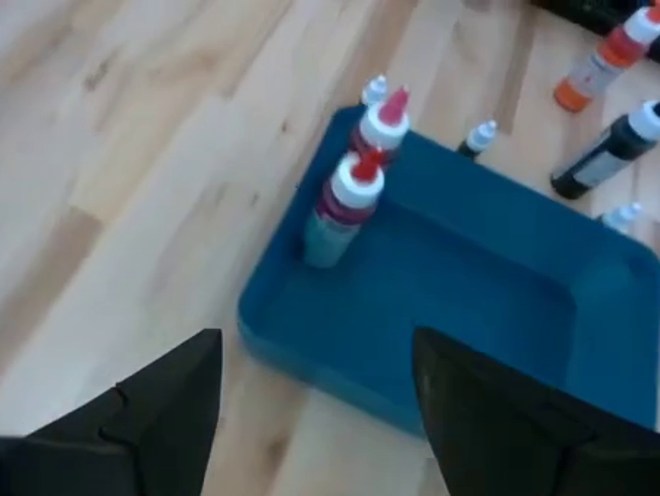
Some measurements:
In image terms, which way, right or left, should the gripper shift to go from the pink bottle at x=380, y=132 over to the small dark bottle at x=628, y=140?
right
If someone said the small dark bottle at x=628, y=140 is to the right of the pink bottle at x=380, y=132 in this photo, would they be right?
yes
